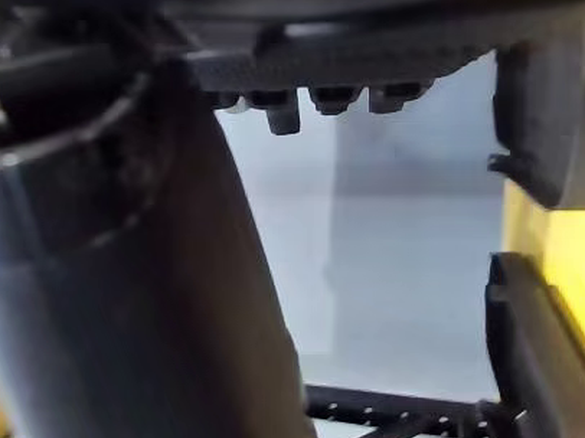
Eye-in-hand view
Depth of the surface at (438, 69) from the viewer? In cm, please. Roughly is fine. ~8 centimetres
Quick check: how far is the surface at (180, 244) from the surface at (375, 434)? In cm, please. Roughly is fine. ~71 centimetres
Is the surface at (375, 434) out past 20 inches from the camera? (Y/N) Y
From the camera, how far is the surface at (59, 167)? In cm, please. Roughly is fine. ~4 centimetres
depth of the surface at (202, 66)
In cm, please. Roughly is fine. ~7 centimetres
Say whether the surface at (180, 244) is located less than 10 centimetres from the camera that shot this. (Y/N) Y
